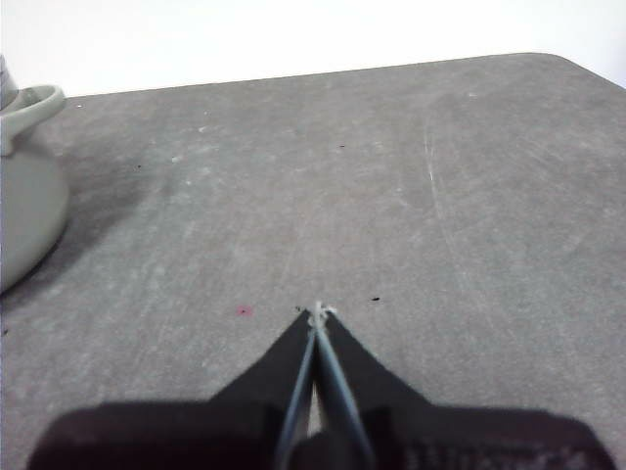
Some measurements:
what is distance of the point at (53, 211) to the camera
(Unit: cm) about 34.3cm
What is the distance between the camera and the point at (248, 98), in cm? about 65.4cm
which of the point at (169, 114) and the point at (88, 201) does the camera see from farther away the point at (169, 114)
What's the camera depth reading for the point at (511, 230), in cm? about 34.8cm
closest to cam between the point at (162, 89) and the point at (488, 130)? the point at (488, 130)
Judging from the image, how far is the point at (88, 201) from the point at (53, 211), in cm? about 9.7cm
